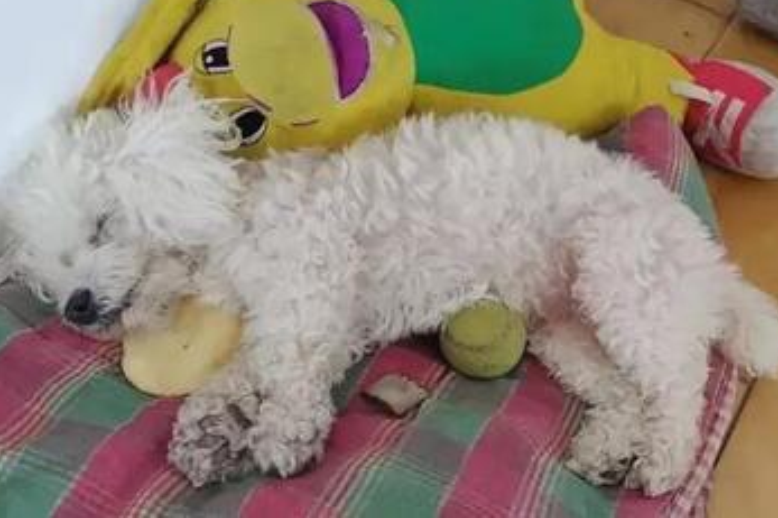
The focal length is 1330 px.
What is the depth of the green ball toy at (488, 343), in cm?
123.6
